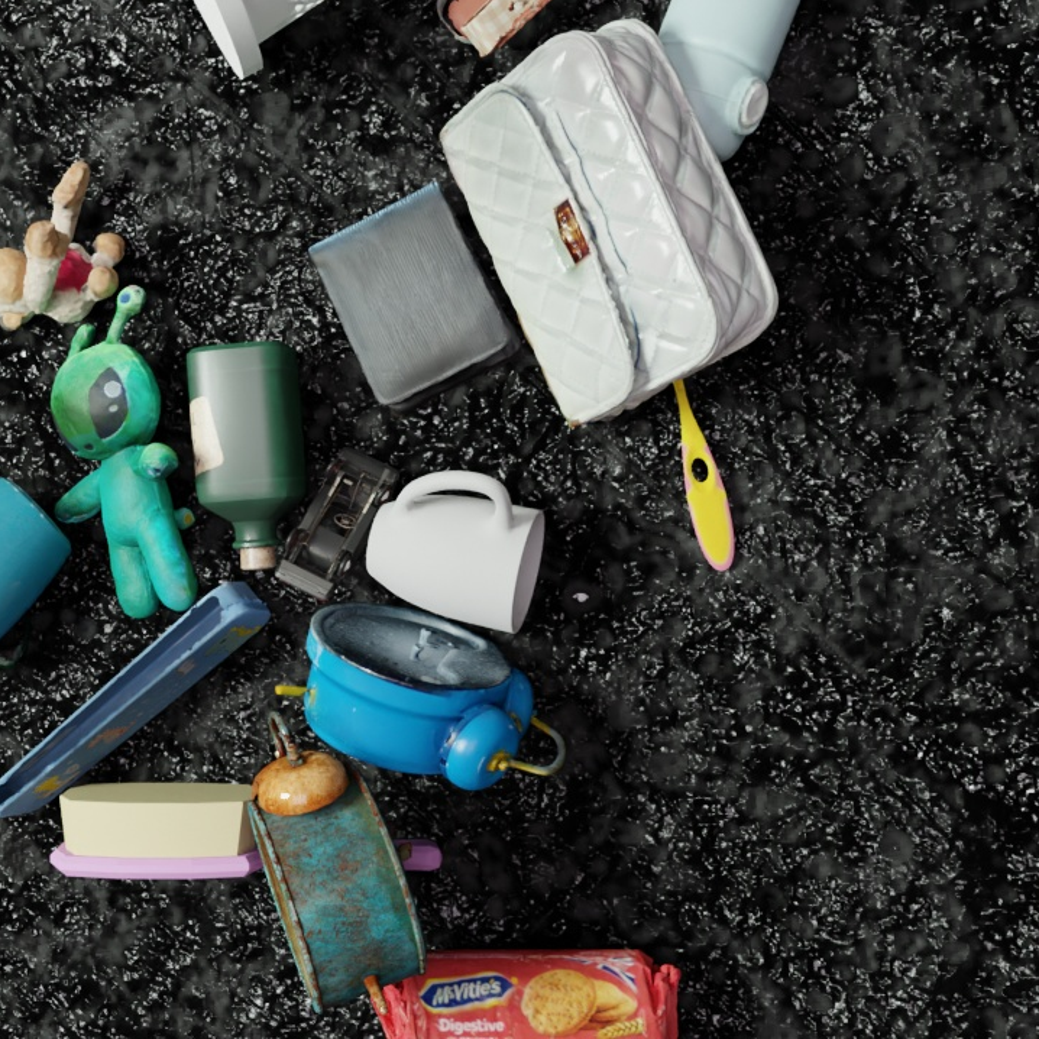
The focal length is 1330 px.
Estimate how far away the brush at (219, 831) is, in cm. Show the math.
Opposite edges: (51, 853), (443, 853)
True size across the line of sight ≈ 23.3 cm
Size in the image = 443 − 51 = 392 px
Depth = focal length × true size ÷ size in the image = 1330 × 23.3 ÷ 392 = 79.1 cm
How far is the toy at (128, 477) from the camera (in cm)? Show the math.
Opposite edges: (82, 324), (147, 617)
True size across the line of sight ≈ 18.1 cm
Size in the image = √((147 − 82)² + (617 − 324)²) = 300 px
Depth = focal length × true size ÷ size in the image = 1330 × 18.1 ÷ 300 = 80.2 cm
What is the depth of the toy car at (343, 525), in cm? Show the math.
Opposite edges: (372, 457), (297, 589)
True size across the line of sight ≈ 9.0 cm
Size in the image = √((372 − 297)² + (589 − 457)²) = 152 px
Depth = focal length × true size ÷ size in the image = 1330 × 9.0 ÷ 152 = 78.8 cm
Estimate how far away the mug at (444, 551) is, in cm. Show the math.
Opposite edges: (371, 523), (539, 568)
True size across the line of sight ≈ 9.8 cm
Size in the image = √((539 − 371)² + (568 − 523)²) = 174 px
Depth = focal length × true size ÷ size in the image = 1330 × 9.8 ÷ 174 = 74.9 cm
